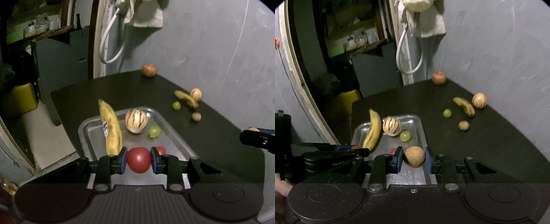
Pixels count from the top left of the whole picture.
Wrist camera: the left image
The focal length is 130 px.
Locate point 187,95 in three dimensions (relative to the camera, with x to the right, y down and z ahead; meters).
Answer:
(0.168, -0.084, 0.422)

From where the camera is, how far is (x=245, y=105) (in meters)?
0.36

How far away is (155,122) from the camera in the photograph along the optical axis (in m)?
0.33

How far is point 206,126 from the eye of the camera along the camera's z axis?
1.202ft

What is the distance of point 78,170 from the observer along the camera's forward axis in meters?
0.08

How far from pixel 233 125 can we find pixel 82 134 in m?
0.51

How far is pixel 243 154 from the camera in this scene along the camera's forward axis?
30.1 centimetres

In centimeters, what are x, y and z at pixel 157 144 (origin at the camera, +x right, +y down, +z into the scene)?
(3.9, 5.6, 28.2)

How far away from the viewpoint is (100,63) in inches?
28.23

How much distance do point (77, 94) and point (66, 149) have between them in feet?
2.80

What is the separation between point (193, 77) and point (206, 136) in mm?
270

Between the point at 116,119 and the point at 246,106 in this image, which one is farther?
the point at 246,106

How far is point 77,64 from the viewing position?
0.95 metres

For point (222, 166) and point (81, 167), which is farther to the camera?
point (222, 166)

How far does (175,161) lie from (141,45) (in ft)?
2.16

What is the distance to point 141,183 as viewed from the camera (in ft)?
0.68

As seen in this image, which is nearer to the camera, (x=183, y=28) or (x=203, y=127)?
(x=203, y=127)

